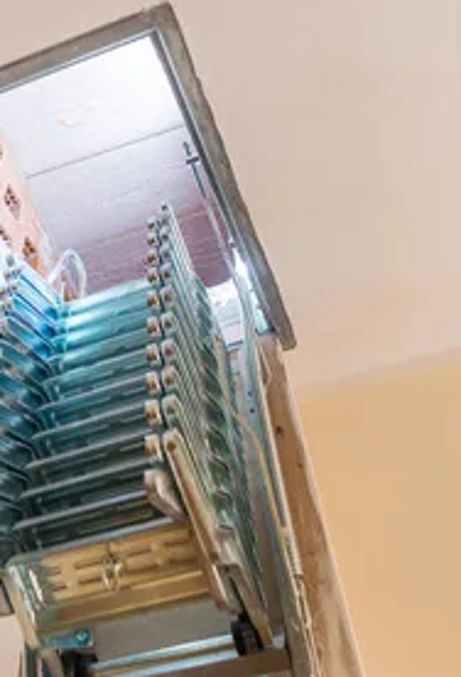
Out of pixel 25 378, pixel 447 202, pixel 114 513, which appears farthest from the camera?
pixel 447 202

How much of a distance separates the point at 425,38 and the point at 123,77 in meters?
0.63

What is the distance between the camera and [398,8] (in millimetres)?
1117

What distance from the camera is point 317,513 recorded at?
47.8 inches

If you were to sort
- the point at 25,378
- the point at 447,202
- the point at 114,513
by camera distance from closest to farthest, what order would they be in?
the point at 114,513 → the point at 25,378 → the point at 447,202

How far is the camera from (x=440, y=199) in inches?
56.7

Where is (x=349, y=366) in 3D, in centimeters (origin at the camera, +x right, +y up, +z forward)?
(28, -6, 179)

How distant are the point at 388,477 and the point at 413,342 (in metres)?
0.31

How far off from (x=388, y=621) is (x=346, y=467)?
323 millimetres

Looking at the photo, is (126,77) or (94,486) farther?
(126,77)

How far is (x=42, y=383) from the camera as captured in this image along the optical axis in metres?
1.17

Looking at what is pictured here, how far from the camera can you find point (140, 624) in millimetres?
1143

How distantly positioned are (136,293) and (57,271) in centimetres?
35

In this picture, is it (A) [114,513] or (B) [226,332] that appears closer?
(A) [114,513]

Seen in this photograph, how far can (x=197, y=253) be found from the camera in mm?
1823

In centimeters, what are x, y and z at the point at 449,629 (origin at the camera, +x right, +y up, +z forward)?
(39, -51, 147)

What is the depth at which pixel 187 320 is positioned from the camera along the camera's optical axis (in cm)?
116

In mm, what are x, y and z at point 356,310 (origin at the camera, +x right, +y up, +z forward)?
(273, 70, 1642)

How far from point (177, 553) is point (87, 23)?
0.78 meters

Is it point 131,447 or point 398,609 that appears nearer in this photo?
point 131,447

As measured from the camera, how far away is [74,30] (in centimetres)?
107

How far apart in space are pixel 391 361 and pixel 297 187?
0.60 meters

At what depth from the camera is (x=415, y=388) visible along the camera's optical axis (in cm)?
179
